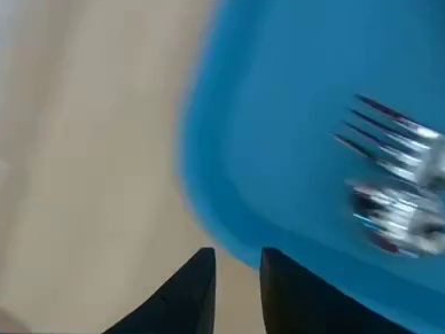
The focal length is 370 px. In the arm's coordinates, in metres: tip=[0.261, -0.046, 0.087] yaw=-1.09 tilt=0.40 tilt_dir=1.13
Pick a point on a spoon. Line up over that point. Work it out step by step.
Spoon: pixel (399, 216)
Going straight down, the gripper lands at: (265, 229)
Error right in the picture ≈ 0.070 m
Error up in the picture ≈ 0.009 m
Picture right, in the arm's axes = (cos(yaw), sin(yaw)) = (cos(-1.09), sin(-1.09)) = (0.462, -0.887)
Picture up, in the arm's axes = (-sin(yaw), cos(yaw)) = (0.887, 0.462)
Move = error right × picture right + error up × picture up = 0.070 × (0.462, -0.887) + 0.009 × (0.887, 0.462) = (0.040, -0.058) m
Target = tip + move = (0.261, -0.046) + (0.040, -0.058) = (0.301, -0.104) m
Distance to move = √(0.040² + (-0.058)²) = 0.070 m
Lined up before the move (within 0.02 m)? 0.070 ≥ 0.02, so no
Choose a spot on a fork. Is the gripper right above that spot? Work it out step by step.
Fork: pixel (404, 147)
Going straight down, the gripper lands at: (265, 229)
Error right in the picture ≈ 0.071 m
Error up in the picture ≈ 0.044 m
Picture right, in the arm's axes = (cos(yaw), sin(yaw)) = (cos(-1.09), sin(-1.09)) = (0.462, -0.887)
Picture up, in the arm's axes = (-sin(yaw), cos(yaw)) = (0.887, 0.462)
Move = error right × picture right + error up × picture up = 0.071 × (0.462, -0.887) + 0.044 × (0.887, 0.462) = (0.072, -0.043) m
Target = tip + move = (0.261, -0.046) + (0.072, -0.043) = (0.333, -0.089) m
Distance to move = √(0.072² + (-0.043)²) = 0.084 m
Lined up (within 0.02 m)? 0.084 ≥ 0.02, so no
